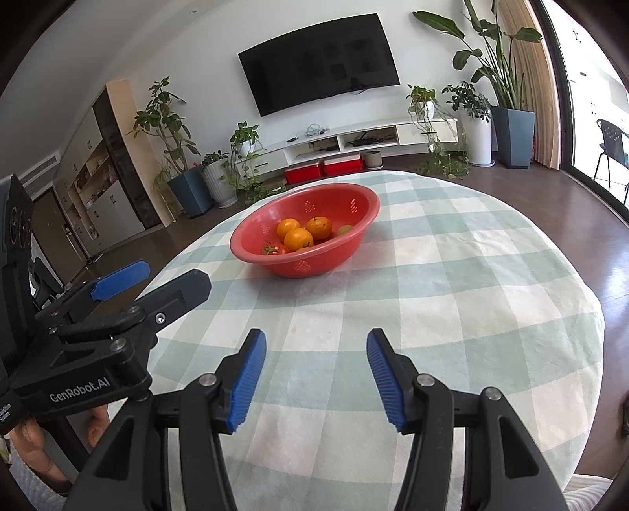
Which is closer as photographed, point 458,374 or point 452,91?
point 458,374

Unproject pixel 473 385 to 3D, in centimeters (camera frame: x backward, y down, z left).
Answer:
(-13.3, 8.1, -11.4)

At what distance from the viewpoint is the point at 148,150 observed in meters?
2.248

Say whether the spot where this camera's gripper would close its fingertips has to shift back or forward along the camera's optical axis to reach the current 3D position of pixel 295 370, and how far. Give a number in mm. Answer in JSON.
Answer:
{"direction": "forward", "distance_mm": 63}

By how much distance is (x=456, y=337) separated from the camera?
168 mm

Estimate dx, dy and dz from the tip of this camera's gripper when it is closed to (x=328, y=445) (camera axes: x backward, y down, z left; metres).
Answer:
(-0.006, 0.081, -0.008)

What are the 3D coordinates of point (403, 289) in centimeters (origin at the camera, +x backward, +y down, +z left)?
(-22.6, 1.6, -8.6)

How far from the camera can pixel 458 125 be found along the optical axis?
145.9 centimetres

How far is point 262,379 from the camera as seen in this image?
191mm

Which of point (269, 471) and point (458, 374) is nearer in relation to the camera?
point (269, 471)

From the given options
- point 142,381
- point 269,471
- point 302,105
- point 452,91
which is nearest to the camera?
point 142,381

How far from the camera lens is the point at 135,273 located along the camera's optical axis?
0.530ft

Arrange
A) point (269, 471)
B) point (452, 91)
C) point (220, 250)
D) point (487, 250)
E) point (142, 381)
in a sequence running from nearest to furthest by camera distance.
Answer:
point (142, 381) → point (269, 471) → point (487, 250) → point (220, 250) → point (452, 91)

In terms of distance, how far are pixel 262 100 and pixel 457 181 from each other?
6.054 feet

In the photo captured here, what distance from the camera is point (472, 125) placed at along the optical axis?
4.416 ft

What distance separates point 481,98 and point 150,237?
3.958 metres

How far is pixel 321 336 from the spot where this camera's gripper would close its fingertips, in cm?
8.6

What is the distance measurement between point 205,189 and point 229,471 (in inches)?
107.68

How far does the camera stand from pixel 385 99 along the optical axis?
1.682 meters

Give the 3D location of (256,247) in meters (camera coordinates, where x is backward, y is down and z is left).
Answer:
(-0.325, -0.035, 0.081)

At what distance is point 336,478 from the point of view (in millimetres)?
113

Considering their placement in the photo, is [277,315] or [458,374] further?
[277,315]

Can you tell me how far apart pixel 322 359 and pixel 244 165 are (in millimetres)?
2222

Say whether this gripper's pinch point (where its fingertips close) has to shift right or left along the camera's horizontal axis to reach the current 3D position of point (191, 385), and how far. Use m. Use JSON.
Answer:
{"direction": "left", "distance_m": 0.045}

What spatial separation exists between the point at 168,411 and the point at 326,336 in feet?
0.526

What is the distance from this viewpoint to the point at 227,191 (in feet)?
7.397

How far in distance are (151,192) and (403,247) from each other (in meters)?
3.265
